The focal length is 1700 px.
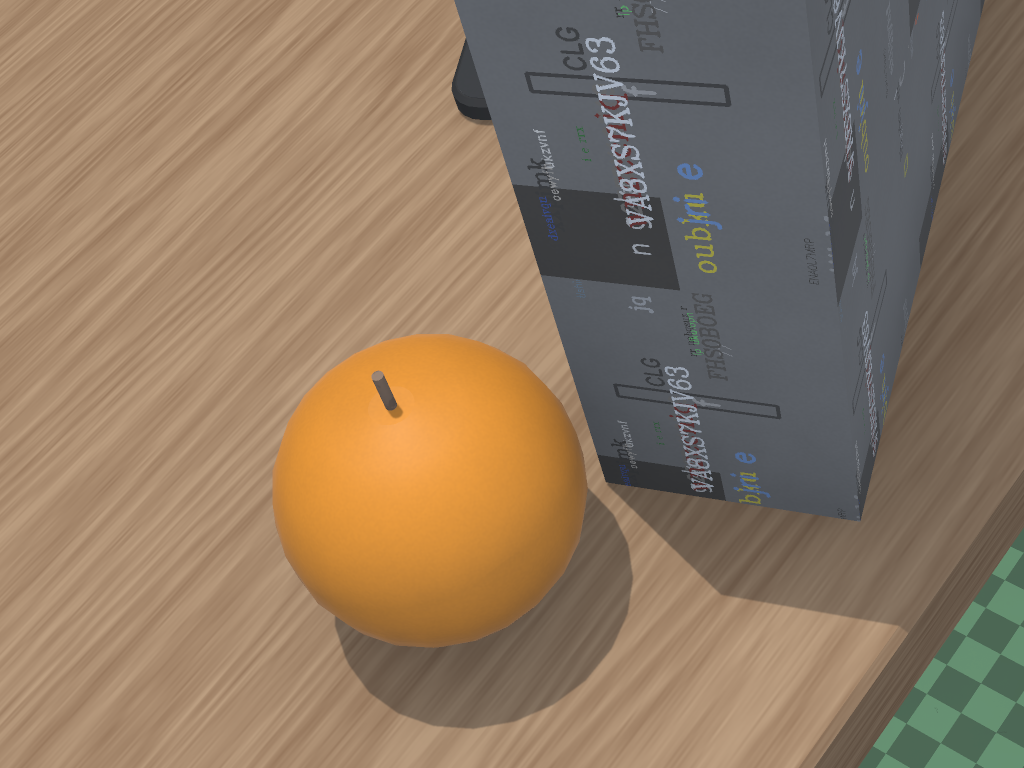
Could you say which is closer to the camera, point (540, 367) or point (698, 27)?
point (698, 27)

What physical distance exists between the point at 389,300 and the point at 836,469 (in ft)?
0.455

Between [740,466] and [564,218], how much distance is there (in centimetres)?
8.2

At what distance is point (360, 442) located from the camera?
34.2 centimetres

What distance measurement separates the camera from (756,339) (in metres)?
0.333

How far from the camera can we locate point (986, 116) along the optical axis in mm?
441

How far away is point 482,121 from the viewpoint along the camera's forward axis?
48.1cm

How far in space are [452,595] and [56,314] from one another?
18.4 cm

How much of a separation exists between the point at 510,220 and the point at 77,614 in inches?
5.96

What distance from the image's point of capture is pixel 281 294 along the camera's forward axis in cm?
45.7

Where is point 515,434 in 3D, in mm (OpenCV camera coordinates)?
(1, 10, 344)

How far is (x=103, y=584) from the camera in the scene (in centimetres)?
41.2

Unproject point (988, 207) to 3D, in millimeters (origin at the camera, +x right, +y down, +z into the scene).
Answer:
(119, -44, 422)

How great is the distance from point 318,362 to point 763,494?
12.6cm

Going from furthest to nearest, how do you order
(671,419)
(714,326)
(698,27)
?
1. (671,419)
2. (714,326)
3. (698,27)

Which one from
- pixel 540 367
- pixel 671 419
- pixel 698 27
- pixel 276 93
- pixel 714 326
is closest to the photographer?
pixel 698 27

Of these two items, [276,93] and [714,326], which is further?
[276,93]

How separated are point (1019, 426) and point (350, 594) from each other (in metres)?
0.156

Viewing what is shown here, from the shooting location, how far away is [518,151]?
31.0cm

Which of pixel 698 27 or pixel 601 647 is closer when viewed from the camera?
pixel 698 27

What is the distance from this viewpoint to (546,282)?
34.0 cm

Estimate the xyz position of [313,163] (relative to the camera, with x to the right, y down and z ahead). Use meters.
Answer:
(-0.057, -0.063, 0.486)

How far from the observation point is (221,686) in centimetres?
38.7
